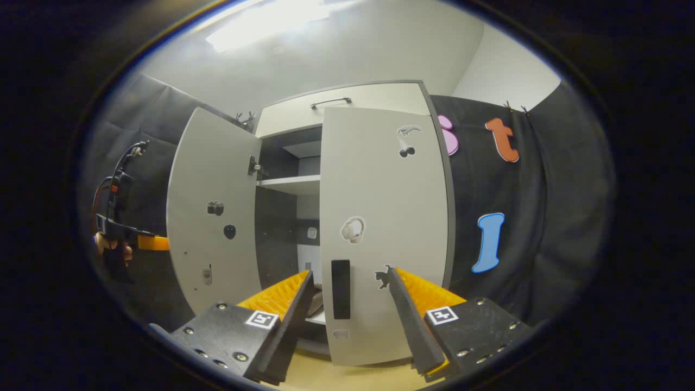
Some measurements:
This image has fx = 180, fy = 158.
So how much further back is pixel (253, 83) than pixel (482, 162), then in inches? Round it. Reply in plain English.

The difference in camera distance, pixel (253, 83) minus pixel (482, 162), is 28 inches.

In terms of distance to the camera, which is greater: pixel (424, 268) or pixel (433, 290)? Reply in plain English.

Of pixel (424, 268) and pixel (433, 290), the one sitting further away is pixel (424, 268).

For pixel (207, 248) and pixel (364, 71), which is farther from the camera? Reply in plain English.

As for pixel (207, 248) and pixel (364, 71), the farther away is pixel (364, 71).

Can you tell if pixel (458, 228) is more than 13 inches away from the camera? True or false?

True

